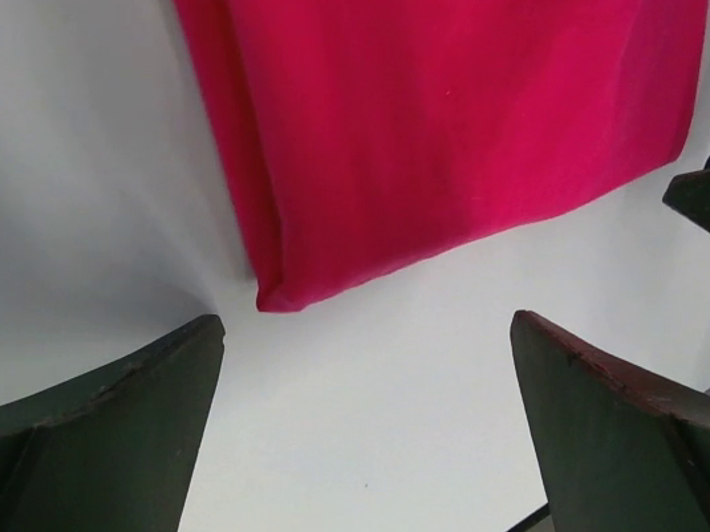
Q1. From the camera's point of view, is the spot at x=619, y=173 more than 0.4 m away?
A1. No

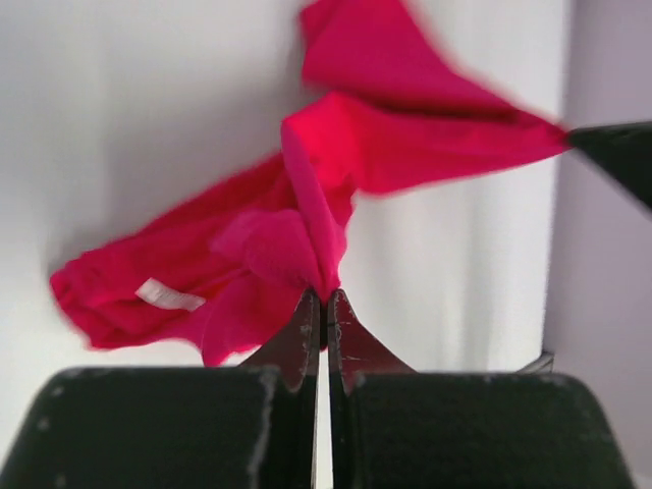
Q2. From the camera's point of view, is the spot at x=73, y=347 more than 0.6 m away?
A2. No

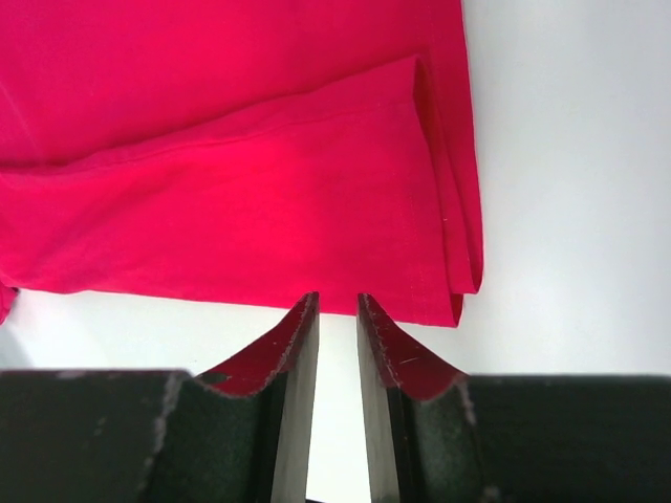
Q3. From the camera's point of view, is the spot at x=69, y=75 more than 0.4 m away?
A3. No

